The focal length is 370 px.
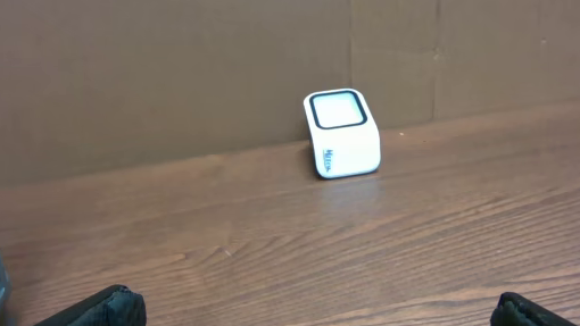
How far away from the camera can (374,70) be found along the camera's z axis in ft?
2.00

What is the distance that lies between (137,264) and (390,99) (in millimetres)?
464

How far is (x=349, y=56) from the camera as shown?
59.4 centimetres

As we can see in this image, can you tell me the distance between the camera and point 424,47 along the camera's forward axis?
1.962 ft

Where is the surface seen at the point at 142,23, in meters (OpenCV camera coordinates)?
(-0.213, -0.203, 0.559)

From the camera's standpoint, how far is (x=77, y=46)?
569 millimetres

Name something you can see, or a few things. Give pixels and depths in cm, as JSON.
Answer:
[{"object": "scanner", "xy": [344, 133], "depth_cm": 48.9}]

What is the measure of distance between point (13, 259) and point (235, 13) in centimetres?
42.5

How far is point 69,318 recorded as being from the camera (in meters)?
0.07

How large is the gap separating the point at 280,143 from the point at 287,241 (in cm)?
27.8

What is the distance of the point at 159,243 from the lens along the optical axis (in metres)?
0.42

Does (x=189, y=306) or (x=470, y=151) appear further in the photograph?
(x=470, y=151)

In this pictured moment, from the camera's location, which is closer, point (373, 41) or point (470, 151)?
point (470, 151)

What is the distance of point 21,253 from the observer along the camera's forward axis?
0.44m

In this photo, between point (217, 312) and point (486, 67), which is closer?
point (217, 312)

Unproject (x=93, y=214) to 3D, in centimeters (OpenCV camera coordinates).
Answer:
(-26.0, 6.9, 50.3)

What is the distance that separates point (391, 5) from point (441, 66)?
5.40 inches

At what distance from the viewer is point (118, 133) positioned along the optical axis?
24.82 inches
